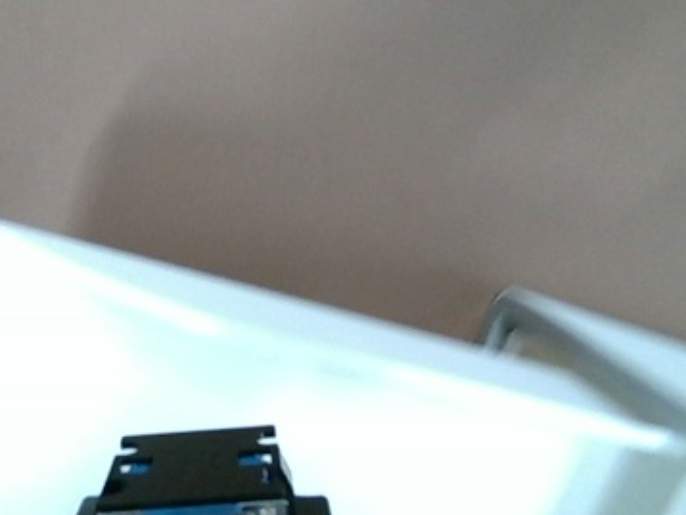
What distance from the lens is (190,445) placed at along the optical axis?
0.16m

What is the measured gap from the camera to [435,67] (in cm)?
33.7

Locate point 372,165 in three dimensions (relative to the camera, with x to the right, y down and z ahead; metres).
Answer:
(0.013, -0.042, 0.343)

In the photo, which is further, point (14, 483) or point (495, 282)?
point (495, 282)

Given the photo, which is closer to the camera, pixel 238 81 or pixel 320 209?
pixel 238 81

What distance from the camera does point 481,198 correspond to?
0.36 m

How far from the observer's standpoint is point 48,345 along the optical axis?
0.960 ft

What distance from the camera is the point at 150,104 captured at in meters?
0.32

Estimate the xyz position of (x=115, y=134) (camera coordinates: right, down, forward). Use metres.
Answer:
(-0.100, -0.054, 0.316)

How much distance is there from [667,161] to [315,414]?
0.679 ft

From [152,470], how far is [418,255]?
23.2cm

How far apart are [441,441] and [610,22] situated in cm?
20.3

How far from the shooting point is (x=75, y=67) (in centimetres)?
30.5

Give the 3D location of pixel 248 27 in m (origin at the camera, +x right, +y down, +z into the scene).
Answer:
(-0.041, -0.099, 0.316)

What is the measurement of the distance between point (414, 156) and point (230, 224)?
0.295 feet

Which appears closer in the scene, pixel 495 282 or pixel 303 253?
pixel 303 253

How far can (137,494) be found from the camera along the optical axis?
0.13m

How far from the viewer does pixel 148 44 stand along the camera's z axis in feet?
1.01

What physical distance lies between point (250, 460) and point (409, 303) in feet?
0.72

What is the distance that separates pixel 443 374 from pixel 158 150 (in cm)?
15.5

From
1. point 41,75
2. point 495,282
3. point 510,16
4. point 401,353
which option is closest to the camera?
point 401,353

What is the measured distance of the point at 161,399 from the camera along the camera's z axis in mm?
308

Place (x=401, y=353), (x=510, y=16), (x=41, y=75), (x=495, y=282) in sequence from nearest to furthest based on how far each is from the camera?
(x=401, y=353) → (x=41, y=75) → (x=510, y=16) → (x=495, y=282)
